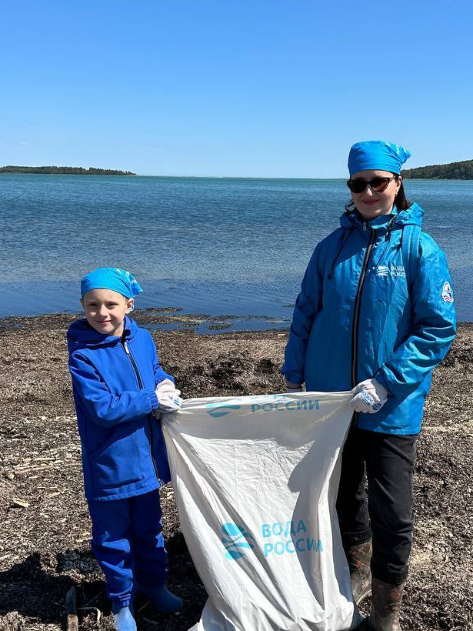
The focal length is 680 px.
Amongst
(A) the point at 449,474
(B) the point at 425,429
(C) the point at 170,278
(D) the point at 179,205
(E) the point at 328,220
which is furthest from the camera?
(D) the point at 179,205

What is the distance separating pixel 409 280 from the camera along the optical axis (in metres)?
3.23

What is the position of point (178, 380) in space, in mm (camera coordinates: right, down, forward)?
(-744, 850, 8983)

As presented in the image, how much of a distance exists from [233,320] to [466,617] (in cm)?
1201

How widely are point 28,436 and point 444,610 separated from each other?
439cm

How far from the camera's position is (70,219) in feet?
154

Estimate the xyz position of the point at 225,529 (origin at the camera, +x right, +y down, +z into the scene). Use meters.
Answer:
(-0.05, 1.09, 3.50)

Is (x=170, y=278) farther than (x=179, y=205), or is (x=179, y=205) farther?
(x=179, y=205)

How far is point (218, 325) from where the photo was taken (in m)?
15.0

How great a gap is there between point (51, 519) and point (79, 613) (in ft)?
4.09

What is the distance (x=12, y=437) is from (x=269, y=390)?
3143 mm

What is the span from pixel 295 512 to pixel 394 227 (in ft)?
5.07

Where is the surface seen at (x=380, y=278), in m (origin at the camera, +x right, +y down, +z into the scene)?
(0.69, -0.17, 3.22)

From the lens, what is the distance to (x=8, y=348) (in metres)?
11.1

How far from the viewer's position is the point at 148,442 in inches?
140

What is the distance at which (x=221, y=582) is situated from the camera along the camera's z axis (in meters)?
3.44

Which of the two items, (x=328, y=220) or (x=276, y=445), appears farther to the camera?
(x=328, y=220)

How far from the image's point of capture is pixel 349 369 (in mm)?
3378

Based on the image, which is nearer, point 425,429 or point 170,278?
point 425,429

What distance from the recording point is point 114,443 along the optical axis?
3.46m

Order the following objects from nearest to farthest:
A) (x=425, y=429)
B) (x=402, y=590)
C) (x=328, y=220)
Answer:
(x=402, y=590) < (x=425, y=429) < (x=328, y=220)

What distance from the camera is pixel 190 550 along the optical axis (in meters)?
3.51

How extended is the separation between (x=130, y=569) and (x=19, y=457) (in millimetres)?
2826
